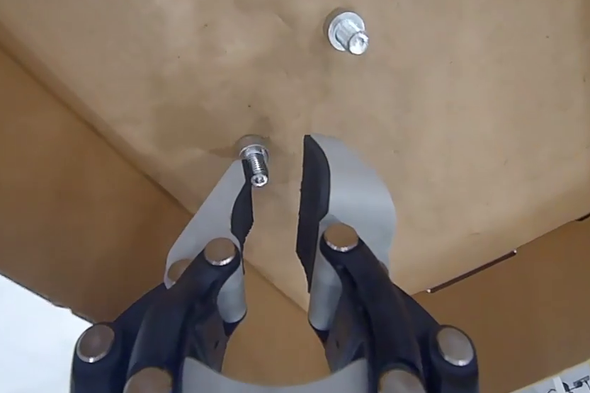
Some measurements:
Q: What is the depth value of the small silver bolt at 347,35? Reply in plain English.
A: 12.0 centimeters, roughly.
Q: Hey, how wide's the small silver bolt at 347,35? Reply in plain English.
A: My estimate is 1.4 centimeters.
